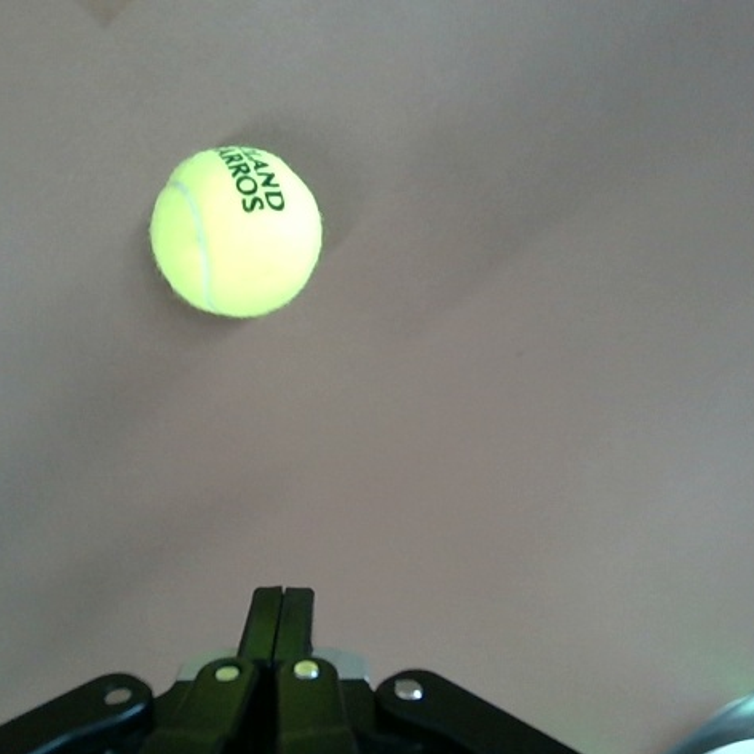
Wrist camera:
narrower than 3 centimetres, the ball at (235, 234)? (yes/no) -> No.
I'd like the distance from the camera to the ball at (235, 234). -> Approximately 22.7 centimetres.
